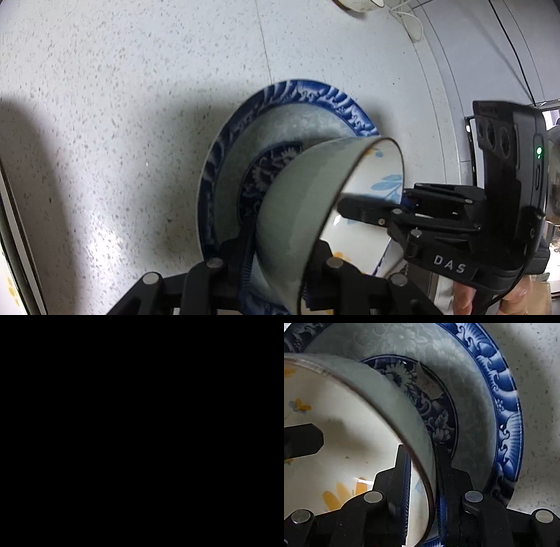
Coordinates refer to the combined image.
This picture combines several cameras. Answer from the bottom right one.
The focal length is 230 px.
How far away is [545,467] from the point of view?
132mm

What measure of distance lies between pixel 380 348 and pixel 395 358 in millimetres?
12

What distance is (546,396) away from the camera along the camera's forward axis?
0.127 metres

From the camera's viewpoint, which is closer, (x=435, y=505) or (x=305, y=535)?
(x=305, y=535)

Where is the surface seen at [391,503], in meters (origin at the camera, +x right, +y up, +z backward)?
(-0.010, -0.025, -0.081)

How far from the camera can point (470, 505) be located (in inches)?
3.05

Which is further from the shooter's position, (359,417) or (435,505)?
(359,417)

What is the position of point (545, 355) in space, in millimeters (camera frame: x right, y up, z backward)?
(78, 46, -124)

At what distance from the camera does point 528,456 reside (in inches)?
5.30

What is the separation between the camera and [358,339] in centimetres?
13.2

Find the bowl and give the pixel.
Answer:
(339, 417)

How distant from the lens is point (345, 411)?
0.419 ft

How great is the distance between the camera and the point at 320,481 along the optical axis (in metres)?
0.144

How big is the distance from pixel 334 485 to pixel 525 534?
0.119 meters

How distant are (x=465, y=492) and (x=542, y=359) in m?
0.096

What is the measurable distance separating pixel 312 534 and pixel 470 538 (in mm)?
51

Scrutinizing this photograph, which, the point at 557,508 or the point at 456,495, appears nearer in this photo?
the point at 456,495

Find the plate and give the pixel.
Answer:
(484, 372)

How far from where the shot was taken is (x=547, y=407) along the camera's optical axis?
0.420ft
